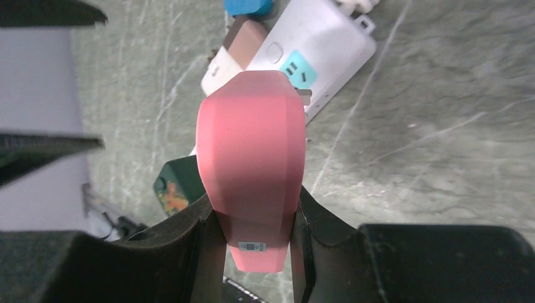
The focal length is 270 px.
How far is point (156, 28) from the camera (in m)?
0.402
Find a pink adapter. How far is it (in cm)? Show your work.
Pixel: (251, 138)
Endpoints: (199, 171), (303, 171)
Size in pixels = 303 − 199 = 104 px
True size ≈ 3.3 cm
Distance = focal length × true size / size in pixels = 270 × 3.3 / 104 = 8.6 cm
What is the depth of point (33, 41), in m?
0.577
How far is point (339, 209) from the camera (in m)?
0.271
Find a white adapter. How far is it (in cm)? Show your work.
Pixel: (318, 47)
Endpoints: (279, 19), (348, 80)
Size in pixels = √((348 − 279)² + (80 − 19)²) = 92 px
True size ≈ 8.0 cm
Distance = focal length × true size / size in pixels = 270 × 8.0 / 92 = 23.5 cm
